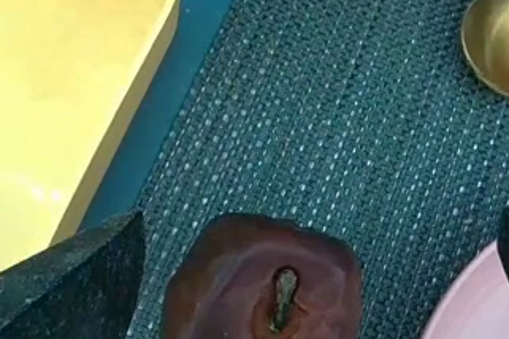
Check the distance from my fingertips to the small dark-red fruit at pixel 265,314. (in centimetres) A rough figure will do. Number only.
4
